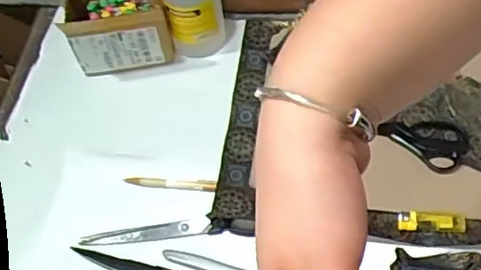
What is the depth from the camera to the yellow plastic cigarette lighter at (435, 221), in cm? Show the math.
Opposite edges: (397, 221), (466, 222)
Real size across the line of sight ≈ 8.1 cm
Size in pixels = sqrt((466 - 397)^2 + (222 - 221)^2) = 69 px
Focal length ≈ 580 px
Distance = focal length * real size / size in pixels = 580 * 8.1 / 69 = 68.1 cm
